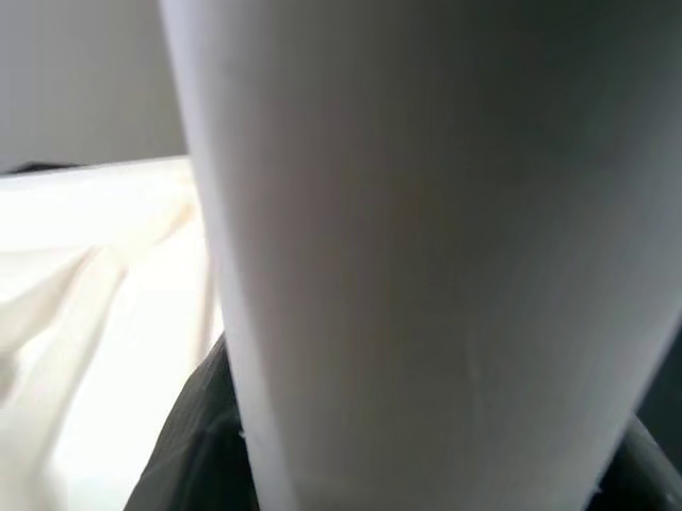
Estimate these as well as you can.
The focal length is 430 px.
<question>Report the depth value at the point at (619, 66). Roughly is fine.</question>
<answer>about 47 millimetres</answer>
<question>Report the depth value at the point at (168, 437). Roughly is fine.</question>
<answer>about 62 millimetres</answer>
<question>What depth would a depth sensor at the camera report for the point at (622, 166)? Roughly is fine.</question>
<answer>about 49 millimetres</answer>
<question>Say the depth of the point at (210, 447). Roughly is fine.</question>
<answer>about 60 millimetres</answer>
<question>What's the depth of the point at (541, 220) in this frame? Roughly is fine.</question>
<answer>about 49 millimetres</answer>
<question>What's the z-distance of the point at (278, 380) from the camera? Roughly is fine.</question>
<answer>about 65 millimetres</answer>
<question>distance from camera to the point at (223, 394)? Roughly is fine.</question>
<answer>about 67 millimetres</answer>
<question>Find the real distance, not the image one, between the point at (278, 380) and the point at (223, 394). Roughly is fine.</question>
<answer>about 9 millimetres</answer>
